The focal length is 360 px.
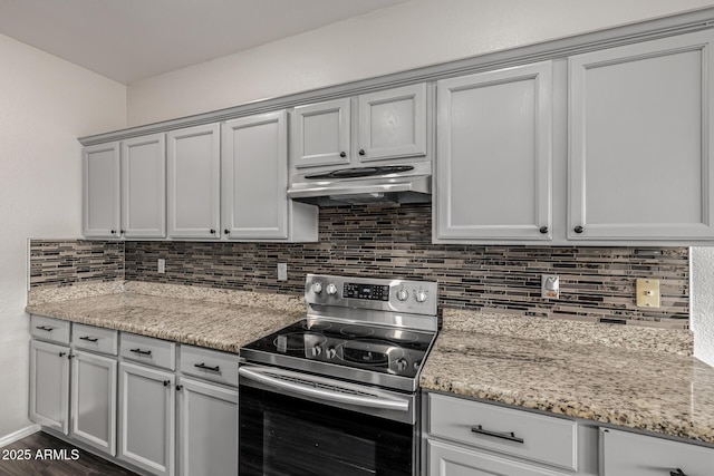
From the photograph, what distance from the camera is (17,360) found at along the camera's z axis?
2.48 metres

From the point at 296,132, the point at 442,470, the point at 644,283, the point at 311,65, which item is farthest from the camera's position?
the point at 311,65

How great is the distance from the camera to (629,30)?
1.31 meters

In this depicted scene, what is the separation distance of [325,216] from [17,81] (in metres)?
2.31

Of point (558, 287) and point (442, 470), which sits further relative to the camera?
point (558, 287)

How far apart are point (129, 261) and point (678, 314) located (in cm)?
360

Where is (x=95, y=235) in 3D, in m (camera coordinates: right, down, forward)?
(-1.98, -0.02, 2.75)

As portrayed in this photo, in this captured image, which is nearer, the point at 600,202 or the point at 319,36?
the point at 600,202

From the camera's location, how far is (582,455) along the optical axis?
3.62 feet

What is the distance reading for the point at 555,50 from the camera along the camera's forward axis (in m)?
1.43

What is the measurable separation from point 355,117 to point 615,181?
3.73ft

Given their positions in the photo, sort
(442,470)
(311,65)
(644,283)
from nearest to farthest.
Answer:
(442,470)
(644,283)
(311,65)

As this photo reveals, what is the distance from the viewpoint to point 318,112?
189 cm

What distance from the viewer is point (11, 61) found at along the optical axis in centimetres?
242

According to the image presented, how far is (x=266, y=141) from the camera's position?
2.05 metres

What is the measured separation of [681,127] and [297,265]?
192 centimetres

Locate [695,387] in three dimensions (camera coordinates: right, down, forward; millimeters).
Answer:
(1108, 489, 1188)

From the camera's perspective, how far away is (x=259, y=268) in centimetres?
246

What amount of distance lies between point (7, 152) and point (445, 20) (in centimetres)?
289

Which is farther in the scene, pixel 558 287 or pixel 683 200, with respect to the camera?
pixel 558 287

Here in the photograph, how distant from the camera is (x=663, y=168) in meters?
1.29

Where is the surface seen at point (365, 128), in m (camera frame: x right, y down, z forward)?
(0.04, -0.54, 1.78)

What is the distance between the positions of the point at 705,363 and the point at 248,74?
2897 millimetres
